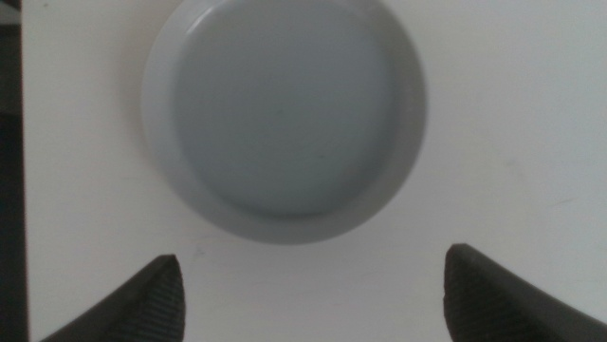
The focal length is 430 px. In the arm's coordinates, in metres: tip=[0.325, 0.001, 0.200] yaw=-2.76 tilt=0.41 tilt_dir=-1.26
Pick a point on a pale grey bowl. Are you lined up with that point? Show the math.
Pale grey bowl: pixel (283, 114)
Going straight down, the gripper lands at: (304, 229)
Error right in the image ~ -0.013 m
Error up in the image ~ 0.081 m
Image right, in the arm's axes = (cos(yaw), sin(yaw)) = (cos(-2.76), sin(-2.76)) = (-0.928, -0.372)
Image up, in the arm's axes = (-sin(yaw), cos(yaw)) = (0.372, -0.928)
Move = error right * image right + error up * image up = -0.013 * (-0.928, -0.372) + 0.081 * (0.372, -0.928) = (0.042, -0.070) m
New position = tip + move = (0.325, 0.001) + (0.042, -0.070) = (0.367, -0.069) m
Distance to move = sqrt(0.042**2 + (-0.070)**2) = 0.082 m
Lined up (within 0.02 m)? 0.082 >= 0.02, so no
